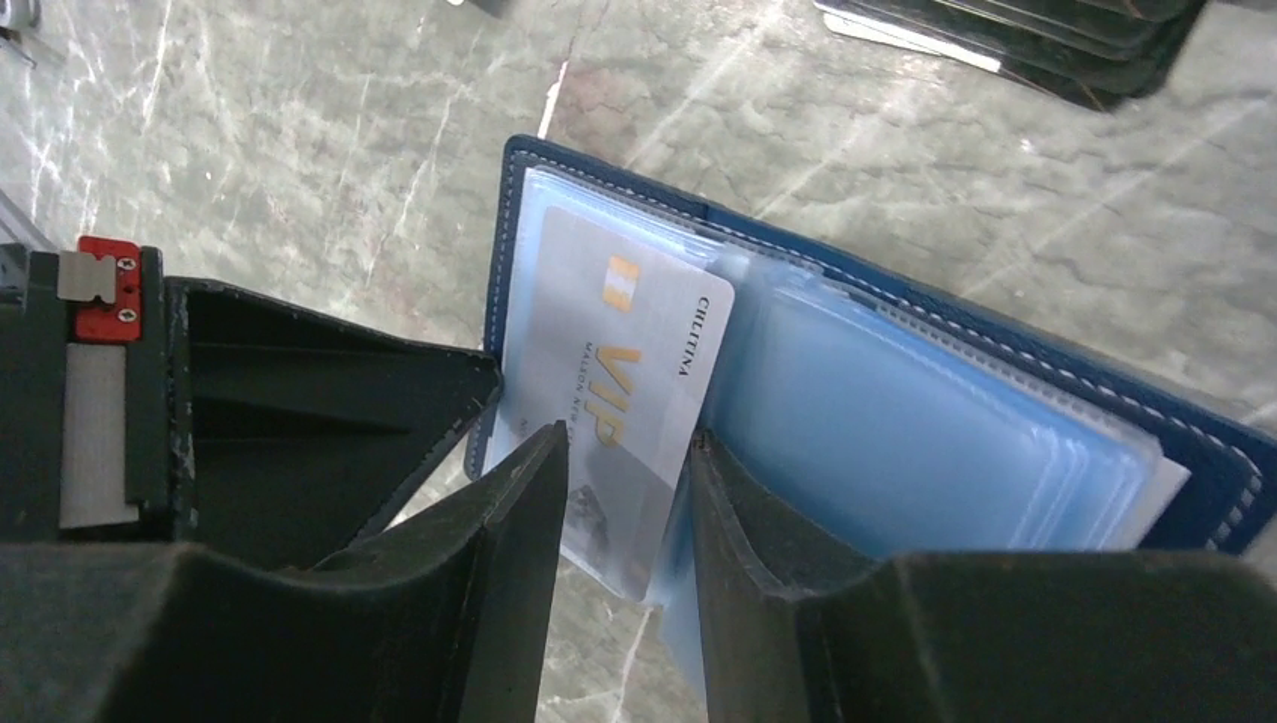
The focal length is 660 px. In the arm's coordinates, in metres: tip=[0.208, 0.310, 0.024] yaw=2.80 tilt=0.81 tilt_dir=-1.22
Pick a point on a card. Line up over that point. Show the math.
Card: at (625, 377)
Spot straight below the gripper: (633, 436)
Offset right in the image ≈ -0.001 m
Offset up in the image ≈ 0.015 m
Image right, in the arm's axes = (cos(yaw), sin(yaw)) = (cos(2.80), sin(2.80)) = (-0.942, 0.335)
Image up, in the arm's axes = (-sin(yaw), cos(yaw)) = (-0.335, -0.942)
Move = offset right × image right + offset up × image up = -0.001 × (-0.942, 0.335) + 0.015 × (-0.335, -0.942) = (-0.004, -0.014) m
Target = tip + move = (0.208, 0.310) + (-0.004, -0.014) = (0.204, 0.296) m
Length of the move = √((-0.004)² + (-0.014)²) = 0.015 m
Already lined up (within 0.02 m)? 0.015 < 0.02, so yes
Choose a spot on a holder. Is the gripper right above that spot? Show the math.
Holder: at (1205, 460)
Spot straight below the gripper: (633, 436)
Offset right in the image ≈ 0.102 m
Offset up in the image ≈ 0.017 m (measured parallel to the ground, though from here the point appears below the landing spot)
Image right, in the arm's axes = (cos(yaw), sin(yaw)) = (cos(2.80), sin(2.80)) = (-0.942, 0.335)
Image up, in the arm's axes = (-sin(yaw), cos(yaw)) = (-0.335, -0.942)
Move = offset right × image right + offset up × image up = 0.102 × (-0.942, 0.335) + 0.017 × (-0.335, -0.942) = (-0.102, 0.018) m
Target = tip + move = (0.208, 0.310) + (-0.102, 0.018) = (0.106, 0.328) m
Length of the move = √((-0.102)² + 0.018²) = 0.104 m
Lined up (within 0.02 m)? 0.104 ≥ 0.02, so no
